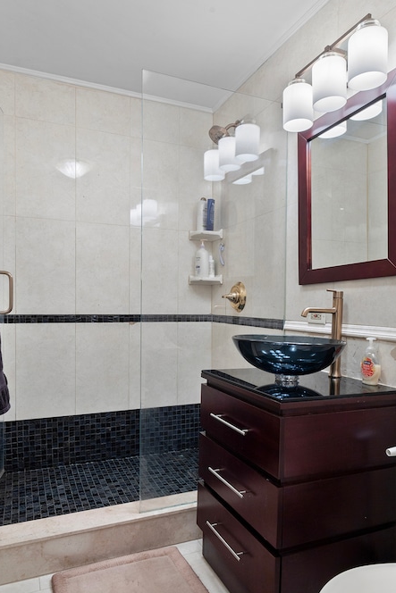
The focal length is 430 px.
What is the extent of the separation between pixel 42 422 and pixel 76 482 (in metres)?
0.47

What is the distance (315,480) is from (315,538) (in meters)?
0.18

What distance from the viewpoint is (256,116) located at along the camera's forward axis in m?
2.27

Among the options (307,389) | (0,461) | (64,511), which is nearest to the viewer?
(307,389)

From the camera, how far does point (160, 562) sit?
1.81m

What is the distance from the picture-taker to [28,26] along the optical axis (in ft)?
7.08

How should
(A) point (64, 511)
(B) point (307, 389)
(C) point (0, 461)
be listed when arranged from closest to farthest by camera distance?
(B) point (307, 389), (A) point (64, 511), (C) point (0, 461)

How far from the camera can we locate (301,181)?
2082 millimetres

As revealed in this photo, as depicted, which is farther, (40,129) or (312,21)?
(40,129)

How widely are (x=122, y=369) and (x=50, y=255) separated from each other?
0.87 meters

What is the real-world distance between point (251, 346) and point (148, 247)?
80cm

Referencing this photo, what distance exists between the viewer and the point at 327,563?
1.36 metres

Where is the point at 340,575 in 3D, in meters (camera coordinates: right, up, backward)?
(0.35, -0.69, -1.05)

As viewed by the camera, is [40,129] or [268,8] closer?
[268,8]

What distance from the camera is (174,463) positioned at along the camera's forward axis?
85.4 inches

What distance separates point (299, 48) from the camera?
2.11 metres

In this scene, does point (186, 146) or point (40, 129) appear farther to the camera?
point (40, 129)

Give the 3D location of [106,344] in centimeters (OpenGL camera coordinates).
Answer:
(-60, -32, -279)

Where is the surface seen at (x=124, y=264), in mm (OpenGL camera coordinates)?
(-492, 212, -2844)

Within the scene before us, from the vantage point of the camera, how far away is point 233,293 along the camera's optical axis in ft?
7.79

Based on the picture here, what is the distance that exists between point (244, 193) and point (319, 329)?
82 centimetres

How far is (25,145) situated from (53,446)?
1872 millimetres

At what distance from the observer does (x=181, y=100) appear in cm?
213
